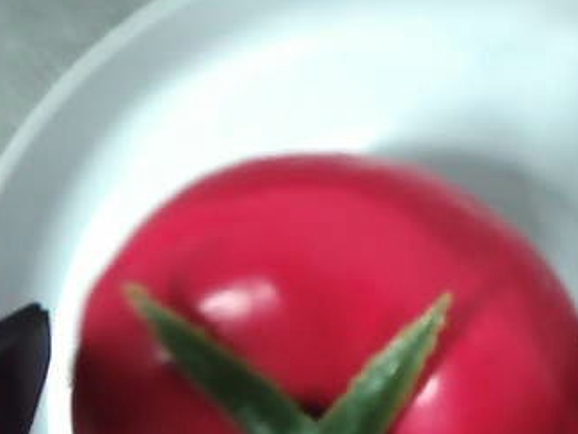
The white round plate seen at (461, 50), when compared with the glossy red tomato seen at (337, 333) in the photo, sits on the right.
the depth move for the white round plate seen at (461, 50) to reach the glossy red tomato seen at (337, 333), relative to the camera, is closer
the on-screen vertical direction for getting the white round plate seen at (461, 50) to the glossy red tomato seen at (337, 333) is down
